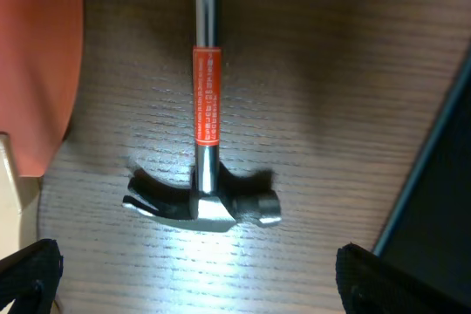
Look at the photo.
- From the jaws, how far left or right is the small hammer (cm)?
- Right 1.3 cm
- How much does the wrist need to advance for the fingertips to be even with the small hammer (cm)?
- Around 3.1 cm
